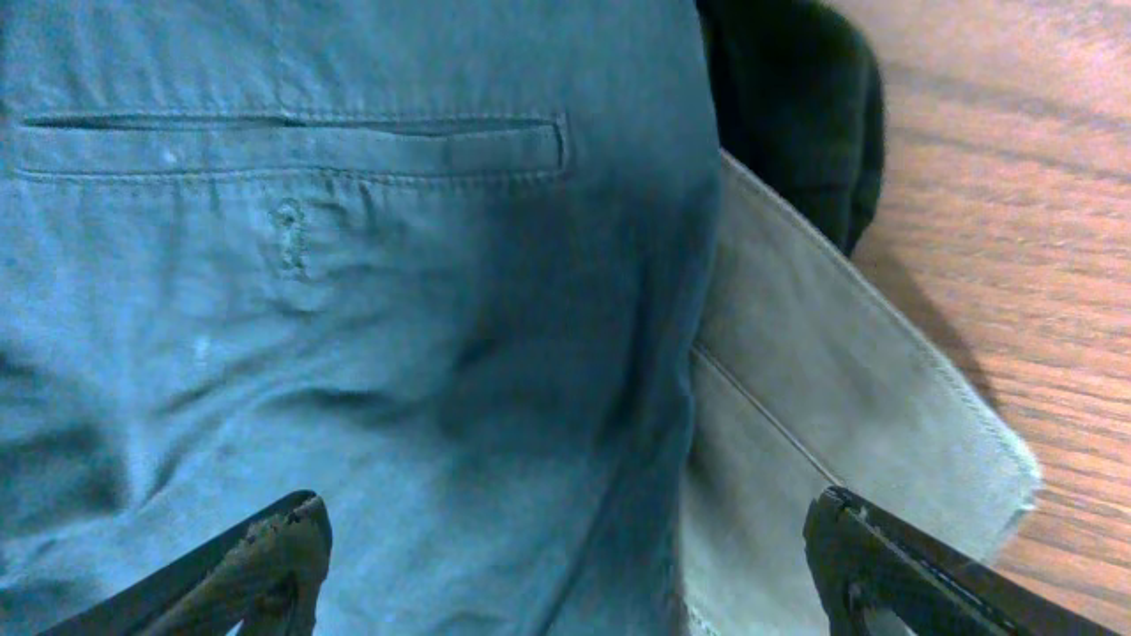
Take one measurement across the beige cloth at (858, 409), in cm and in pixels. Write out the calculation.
True size ≈ 7.1 cm
Opposite edges: (696, 394), (1002, 423)
Size in pixels = √((1002 − 696)² + (423 − 394)²) = 307 px
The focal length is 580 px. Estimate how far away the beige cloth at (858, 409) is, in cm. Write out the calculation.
Distance = focal length × true size / size in pixels = 580 × 7.1 / 307 = 13.4 cm
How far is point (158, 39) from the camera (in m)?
0.143
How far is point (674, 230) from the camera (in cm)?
13.7
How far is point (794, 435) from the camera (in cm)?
13.5
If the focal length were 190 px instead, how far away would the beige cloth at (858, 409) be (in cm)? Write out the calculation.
Distance = focal length × true size / size in pixels = 190 × 7.1 / 307 = 4.4 cm
